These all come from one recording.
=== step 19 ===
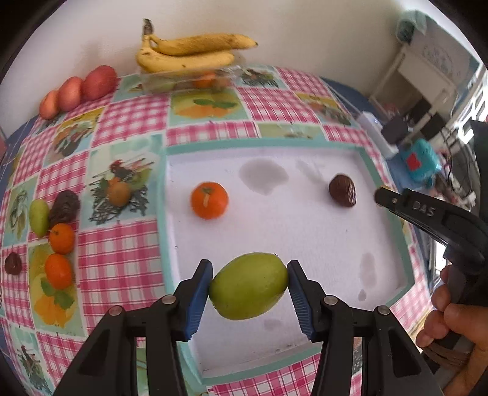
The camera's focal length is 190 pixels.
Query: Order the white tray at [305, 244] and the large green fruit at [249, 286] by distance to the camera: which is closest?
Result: the large green fruit
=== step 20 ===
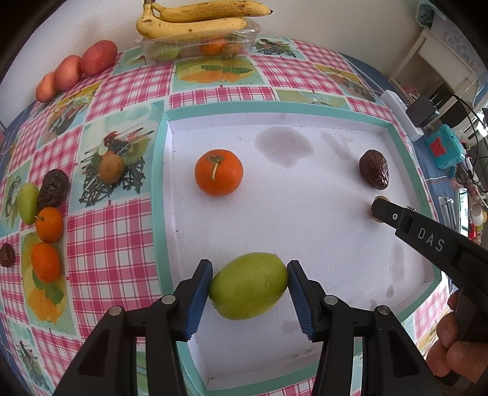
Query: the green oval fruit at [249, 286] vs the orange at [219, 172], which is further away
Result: the orange
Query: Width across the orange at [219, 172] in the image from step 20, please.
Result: about 36 mm
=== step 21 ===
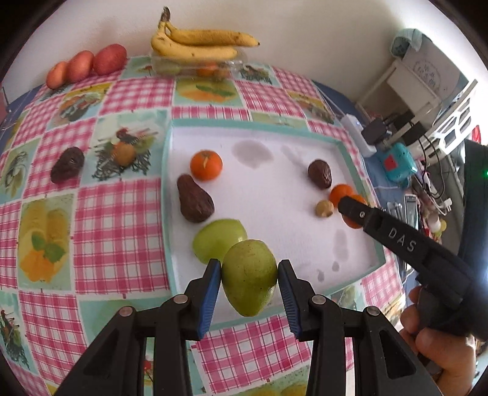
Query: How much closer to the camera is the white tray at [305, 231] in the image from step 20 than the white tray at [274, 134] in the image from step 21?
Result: 111 mm
